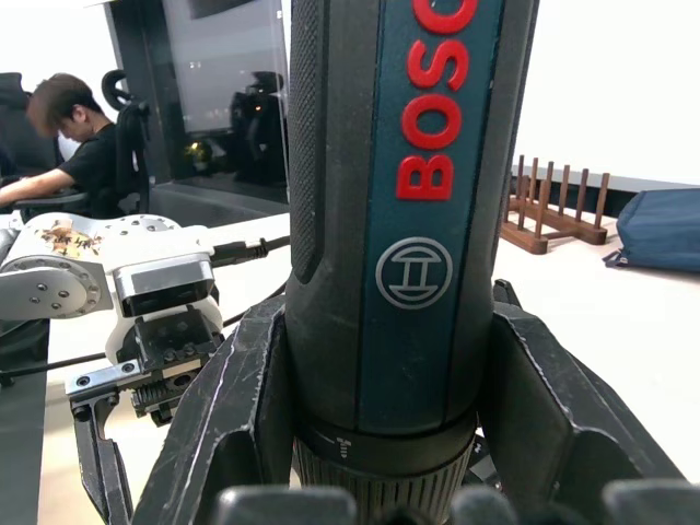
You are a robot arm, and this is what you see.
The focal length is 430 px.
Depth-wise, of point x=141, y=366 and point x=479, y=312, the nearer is point x=479, y=312.
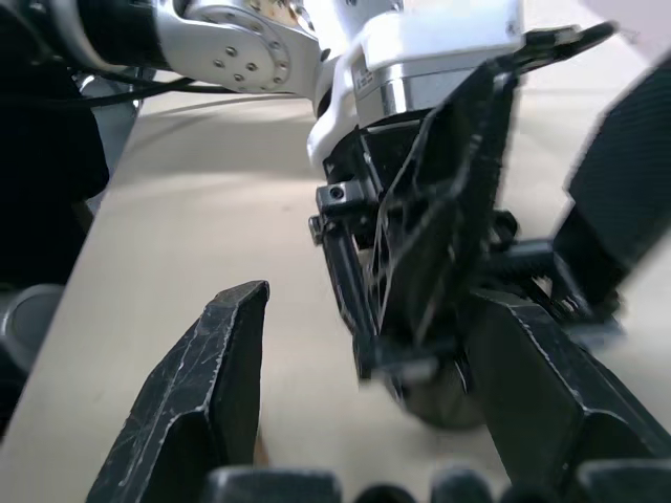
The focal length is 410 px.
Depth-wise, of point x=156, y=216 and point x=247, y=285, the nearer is point x=247, y=285.
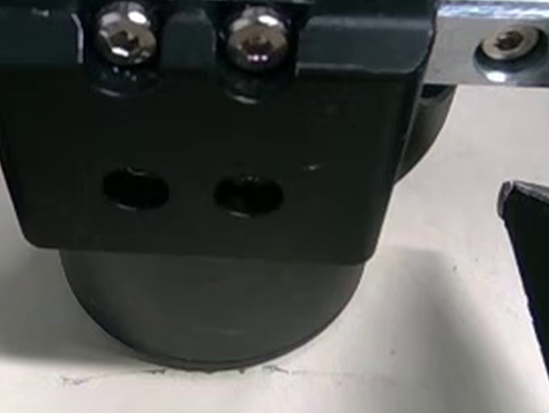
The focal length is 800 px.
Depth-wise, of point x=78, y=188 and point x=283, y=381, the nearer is point x=78, y=188.
